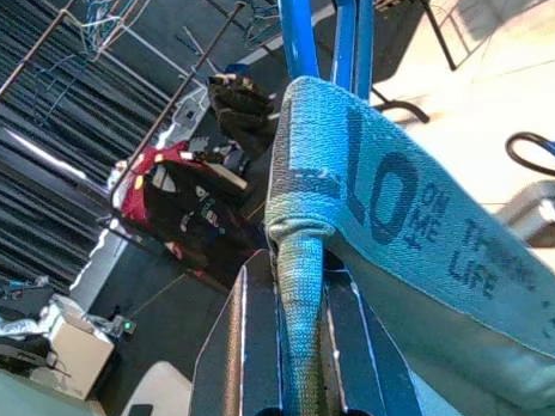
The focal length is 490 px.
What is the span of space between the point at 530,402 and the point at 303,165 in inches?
5.27

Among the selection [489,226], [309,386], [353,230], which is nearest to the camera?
[309,386]

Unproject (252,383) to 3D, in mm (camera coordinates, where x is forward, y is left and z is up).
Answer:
(69, 3, -25)

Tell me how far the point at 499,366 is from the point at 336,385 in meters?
0.112

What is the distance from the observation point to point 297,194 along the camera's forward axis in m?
0.093

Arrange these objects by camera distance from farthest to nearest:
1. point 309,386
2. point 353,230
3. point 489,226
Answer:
1. point 489,226
2. point 353,230
3. point 309,386

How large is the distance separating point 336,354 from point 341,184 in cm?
3.7

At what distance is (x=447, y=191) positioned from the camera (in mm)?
141

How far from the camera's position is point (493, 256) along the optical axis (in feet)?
0.509

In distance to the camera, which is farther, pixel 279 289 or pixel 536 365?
pixel 536 365

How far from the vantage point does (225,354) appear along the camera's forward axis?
77 millimetres

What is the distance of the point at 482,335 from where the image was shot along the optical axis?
0.152 metres

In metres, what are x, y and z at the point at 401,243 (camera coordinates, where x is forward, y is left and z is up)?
(0.129, -0.032, -0.009)

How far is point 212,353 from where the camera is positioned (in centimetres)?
7.9

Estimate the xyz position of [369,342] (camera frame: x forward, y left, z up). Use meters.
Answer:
(0.077, -0.014, -0.021)

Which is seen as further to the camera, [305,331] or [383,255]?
[383,255]

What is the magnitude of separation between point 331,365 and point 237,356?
1.4 cm

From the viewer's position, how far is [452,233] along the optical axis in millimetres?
143

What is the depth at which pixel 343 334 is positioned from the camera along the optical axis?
78mm

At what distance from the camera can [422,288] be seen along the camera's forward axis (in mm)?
135

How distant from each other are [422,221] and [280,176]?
5.5 cm

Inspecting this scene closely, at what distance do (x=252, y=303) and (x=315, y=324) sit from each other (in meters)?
0.011
